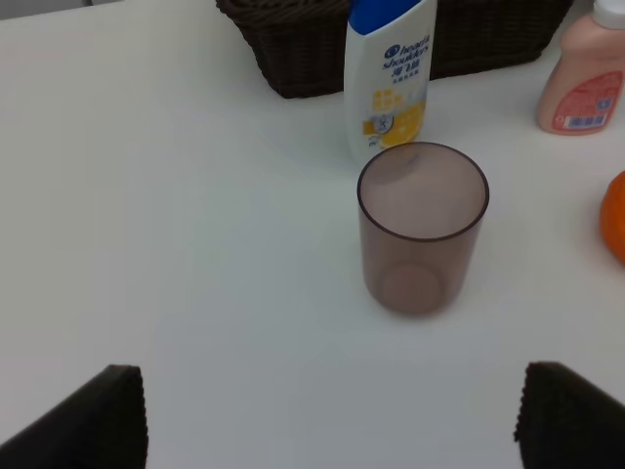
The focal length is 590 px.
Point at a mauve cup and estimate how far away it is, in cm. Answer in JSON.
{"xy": [421, 227], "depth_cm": 36.9}
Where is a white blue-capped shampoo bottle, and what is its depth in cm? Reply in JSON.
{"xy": [390, 74], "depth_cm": 36.7}
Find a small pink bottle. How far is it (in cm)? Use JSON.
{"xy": [584, 74], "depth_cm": 42.9}
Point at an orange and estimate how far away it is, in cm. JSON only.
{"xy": [615, 215], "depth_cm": 38.7}
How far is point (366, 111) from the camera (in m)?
0.394
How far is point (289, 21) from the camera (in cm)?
42.3
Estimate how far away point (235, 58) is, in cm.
55.3
